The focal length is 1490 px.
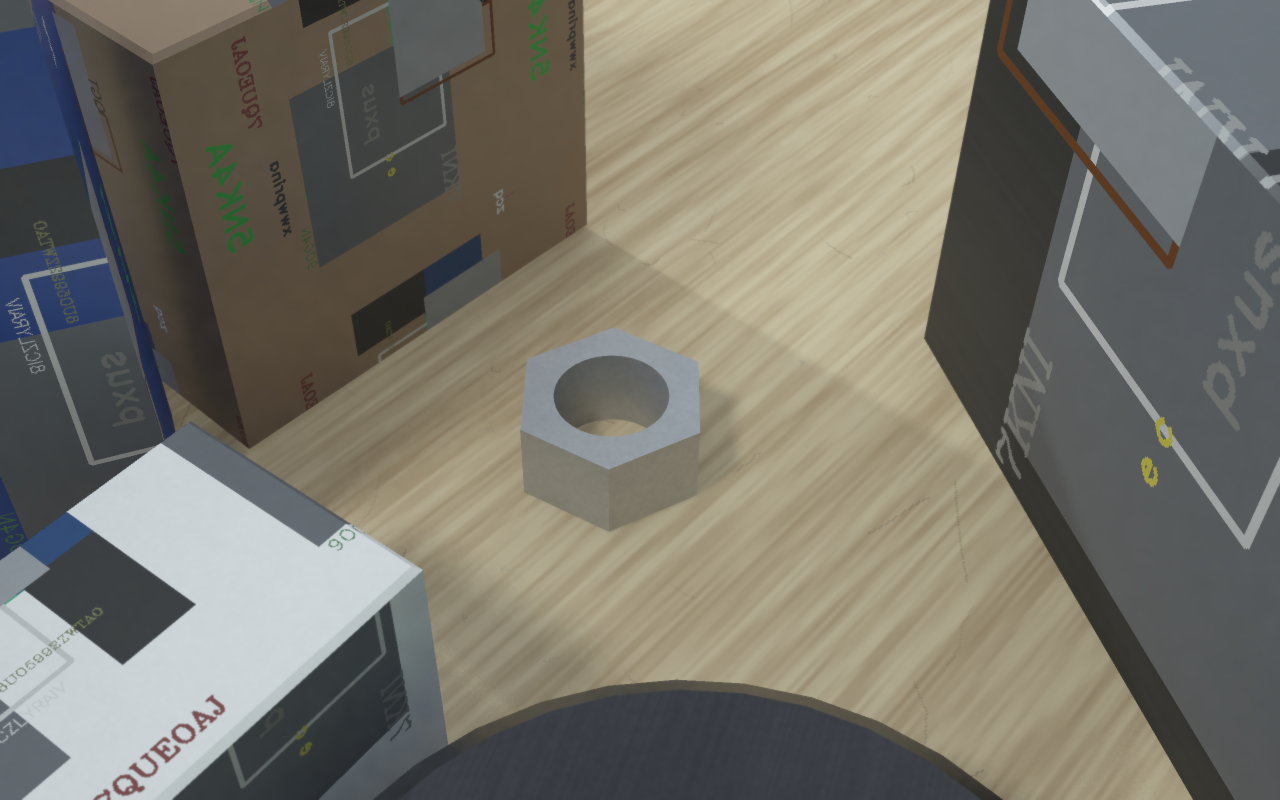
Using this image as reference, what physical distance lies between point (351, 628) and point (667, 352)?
3.40 inches

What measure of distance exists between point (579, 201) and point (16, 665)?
0.140m

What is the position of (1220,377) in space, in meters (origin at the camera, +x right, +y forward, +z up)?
(0.064, 0.164, 0.002)

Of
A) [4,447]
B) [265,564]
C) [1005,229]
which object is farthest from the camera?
[1005,229]

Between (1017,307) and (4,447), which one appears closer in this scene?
(4,447)

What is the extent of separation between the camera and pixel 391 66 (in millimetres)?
210

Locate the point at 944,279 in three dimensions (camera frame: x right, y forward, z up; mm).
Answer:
(48, 233, 19)

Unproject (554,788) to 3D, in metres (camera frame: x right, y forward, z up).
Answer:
(-0.008, 0.147, -0.038)

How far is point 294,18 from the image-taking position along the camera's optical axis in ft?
0.631

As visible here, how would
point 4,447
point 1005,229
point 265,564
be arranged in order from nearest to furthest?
point 265,564
point 4,447
point 1005,229

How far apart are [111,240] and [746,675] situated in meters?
0.099

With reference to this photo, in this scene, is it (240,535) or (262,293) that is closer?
(240,535)

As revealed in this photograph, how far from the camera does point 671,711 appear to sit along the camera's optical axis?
15.3cm

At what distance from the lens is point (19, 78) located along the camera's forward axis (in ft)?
0.482

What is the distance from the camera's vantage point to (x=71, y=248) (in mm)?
162

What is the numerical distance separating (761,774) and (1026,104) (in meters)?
0.099

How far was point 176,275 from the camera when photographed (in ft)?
0.687

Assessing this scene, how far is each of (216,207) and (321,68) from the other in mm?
23

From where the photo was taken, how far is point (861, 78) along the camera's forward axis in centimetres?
30.3

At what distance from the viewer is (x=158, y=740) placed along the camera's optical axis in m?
0.140

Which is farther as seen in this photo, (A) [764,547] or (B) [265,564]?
(A) [764,547]

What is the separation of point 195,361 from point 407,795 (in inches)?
3.86

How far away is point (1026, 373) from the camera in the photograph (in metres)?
0.211
